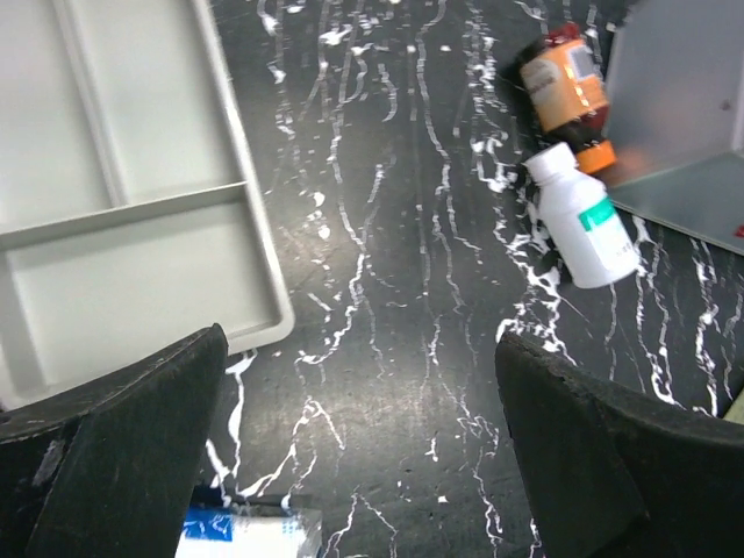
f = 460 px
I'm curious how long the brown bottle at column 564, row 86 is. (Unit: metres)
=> Roughly 0.100 metres.
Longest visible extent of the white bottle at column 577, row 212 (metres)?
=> Roughly 0.099 metres.
